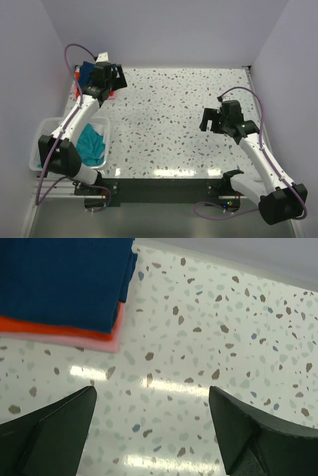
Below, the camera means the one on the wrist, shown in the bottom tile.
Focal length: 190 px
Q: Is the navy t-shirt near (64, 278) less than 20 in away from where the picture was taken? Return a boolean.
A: True
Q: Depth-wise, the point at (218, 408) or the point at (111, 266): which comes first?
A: The point at (218, 408).
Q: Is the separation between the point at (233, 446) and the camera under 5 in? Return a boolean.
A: True
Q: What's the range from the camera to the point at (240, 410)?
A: Approx. 3.7 in.
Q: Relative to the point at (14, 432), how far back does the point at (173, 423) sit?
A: Approx. 11.6 in.
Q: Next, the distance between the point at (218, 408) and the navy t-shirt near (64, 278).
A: Approx. 12.1 in.
